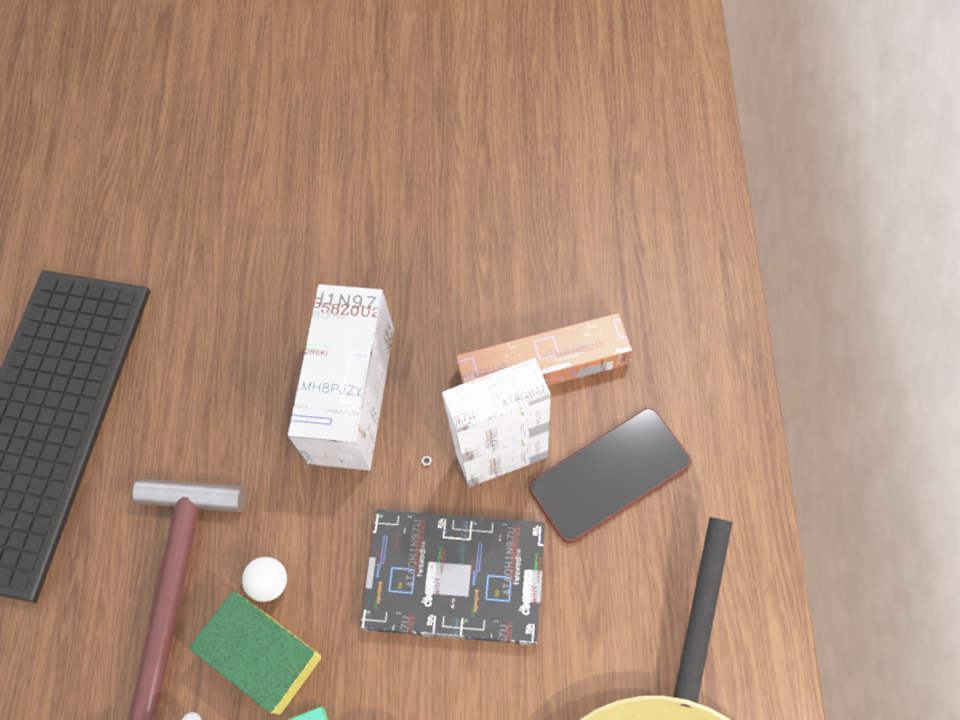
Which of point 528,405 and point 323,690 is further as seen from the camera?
point 323,690

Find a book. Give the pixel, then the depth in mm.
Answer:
(454, 577), 972 mm

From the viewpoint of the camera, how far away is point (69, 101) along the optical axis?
124.7 cm

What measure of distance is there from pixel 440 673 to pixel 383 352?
1.087 feet

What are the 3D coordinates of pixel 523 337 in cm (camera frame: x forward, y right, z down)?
(108.8, 4.8, -2.5)

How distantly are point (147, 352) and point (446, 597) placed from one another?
438 mm

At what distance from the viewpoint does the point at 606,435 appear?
103.1 cm

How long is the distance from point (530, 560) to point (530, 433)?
0.132 m

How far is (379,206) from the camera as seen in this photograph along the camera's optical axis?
116.4 centimetres

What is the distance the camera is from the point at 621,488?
1.008 meters

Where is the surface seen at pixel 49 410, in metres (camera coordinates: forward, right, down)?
(1.063, -0.463, 0.054)

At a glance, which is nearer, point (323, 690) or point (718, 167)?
point (323, 690)

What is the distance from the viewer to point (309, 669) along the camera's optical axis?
0.947 m

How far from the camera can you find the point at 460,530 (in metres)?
0.990

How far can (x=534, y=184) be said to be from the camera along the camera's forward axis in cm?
116.5

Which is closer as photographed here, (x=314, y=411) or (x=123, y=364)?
(x=314, y=411)

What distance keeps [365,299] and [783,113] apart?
37.93 inches

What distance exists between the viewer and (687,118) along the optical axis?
1191 mm

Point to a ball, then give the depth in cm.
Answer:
(264, 579), 95.5 cm
